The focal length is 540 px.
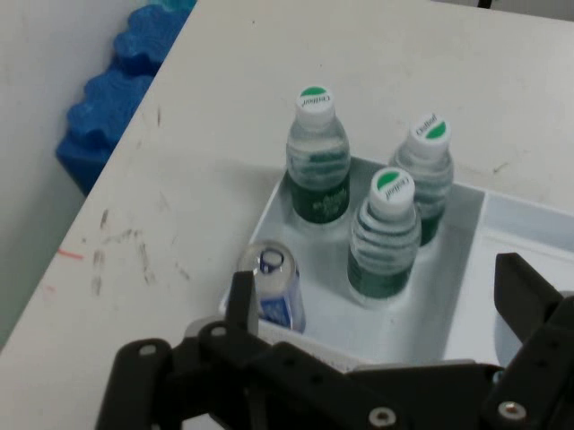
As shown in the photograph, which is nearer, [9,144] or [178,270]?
[178,270]

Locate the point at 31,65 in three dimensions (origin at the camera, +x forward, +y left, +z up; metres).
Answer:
(0.707, 0.330, 0.192)

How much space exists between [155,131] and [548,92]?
1.610ft

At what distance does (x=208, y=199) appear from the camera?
2.062ft

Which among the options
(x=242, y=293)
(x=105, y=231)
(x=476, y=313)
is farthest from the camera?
(x=105, y=231)

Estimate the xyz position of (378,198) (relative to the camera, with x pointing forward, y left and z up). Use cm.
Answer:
(39.2, -6.5, 1.2)

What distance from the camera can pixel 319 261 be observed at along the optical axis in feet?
1.884

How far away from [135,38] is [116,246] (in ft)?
1.218

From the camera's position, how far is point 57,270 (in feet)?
1.956

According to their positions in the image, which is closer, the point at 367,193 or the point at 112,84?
the point at 367,193

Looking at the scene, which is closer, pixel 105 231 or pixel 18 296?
pixel 105 231

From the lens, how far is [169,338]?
0.546 meters

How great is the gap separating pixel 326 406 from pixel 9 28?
2.338 ft

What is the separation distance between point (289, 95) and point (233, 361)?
0.613 m

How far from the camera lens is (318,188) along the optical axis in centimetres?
50.3

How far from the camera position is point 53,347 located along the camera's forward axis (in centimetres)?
55.1

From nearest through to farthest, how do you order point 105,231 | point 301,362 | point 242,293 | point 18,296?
point 301,362, point 242,293, point 105,231, point 18,296

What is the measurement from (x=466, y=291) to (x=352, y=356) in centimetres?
11.4

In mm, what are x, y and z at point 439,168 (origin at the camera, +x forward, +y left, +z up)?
(443, -123, 37)

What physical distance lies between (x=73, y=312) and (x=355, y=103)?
412 millimetres

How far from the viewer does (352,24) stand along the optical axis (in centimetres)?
76.6

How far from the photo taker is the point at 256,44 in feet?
2.482

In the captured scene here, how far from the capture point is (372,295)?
506mm
